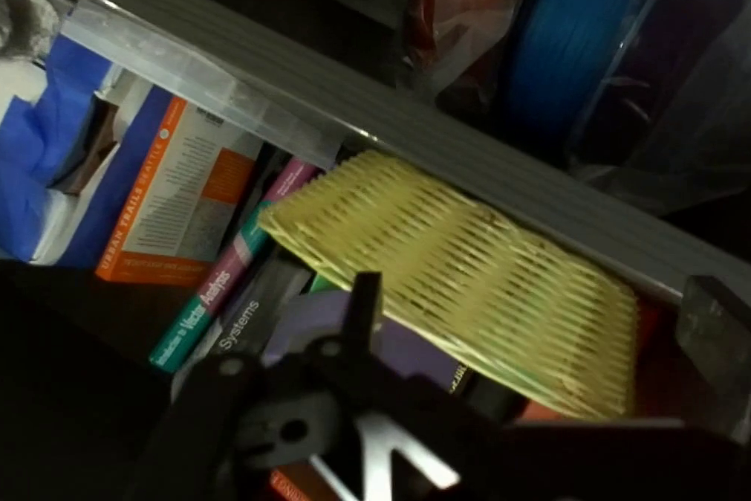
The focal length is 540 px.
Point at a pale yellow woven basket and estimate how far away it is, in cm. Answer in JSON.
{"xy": [509, 301], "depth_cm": 24.3}
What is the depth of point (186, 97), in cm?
28.0
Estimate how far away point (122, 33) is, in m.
0.289
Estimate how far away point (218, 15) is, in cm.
26.1
